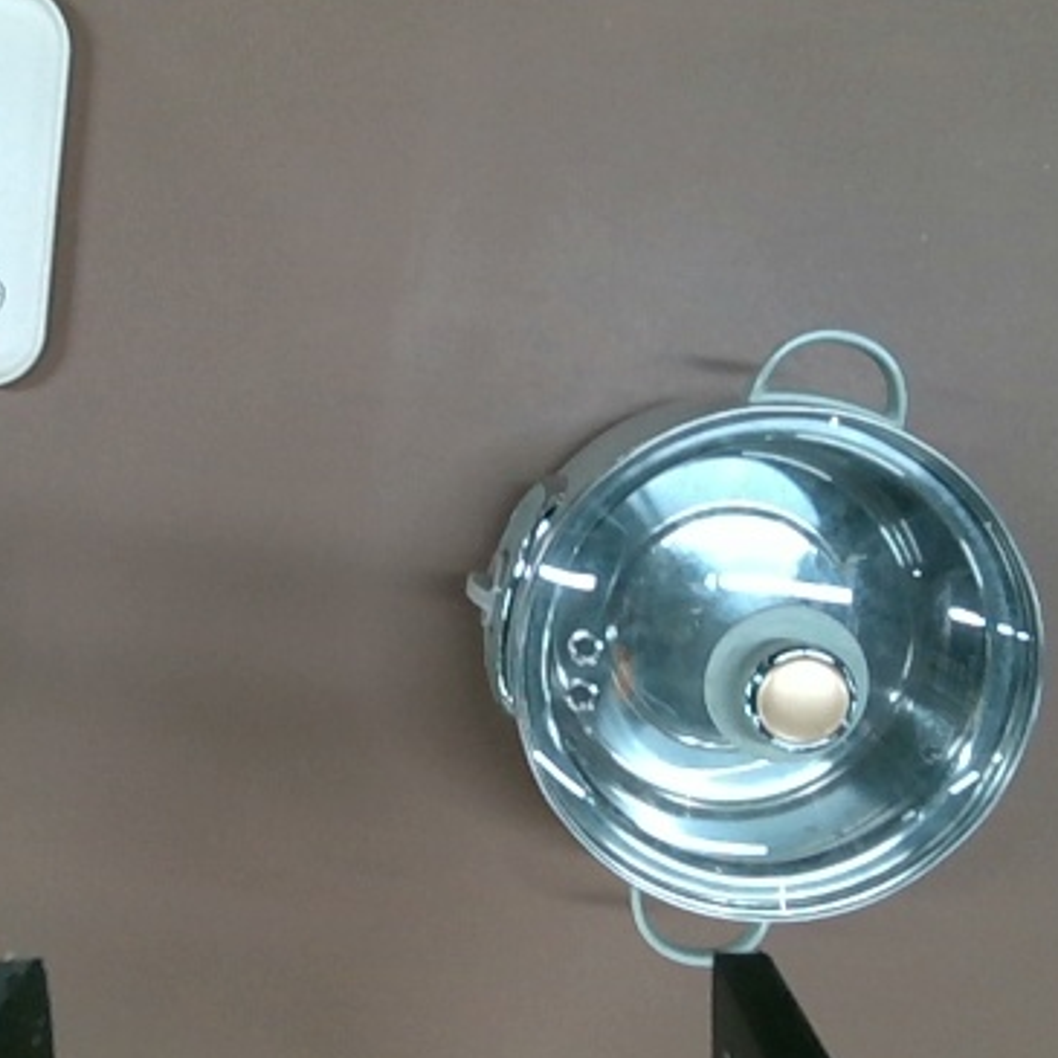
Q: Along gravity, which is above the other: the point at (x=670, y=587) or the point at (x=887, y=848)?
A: the point at (x=887, y=848)
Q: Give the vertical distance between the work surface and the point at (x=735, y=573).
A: 2.5 cm
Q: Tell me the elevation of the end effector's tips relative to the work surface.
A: 48.1 cm
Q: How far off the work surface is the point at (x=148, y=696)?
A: 0.0 cm
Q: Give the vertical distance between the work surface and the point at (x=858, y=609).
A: 2.5 cm
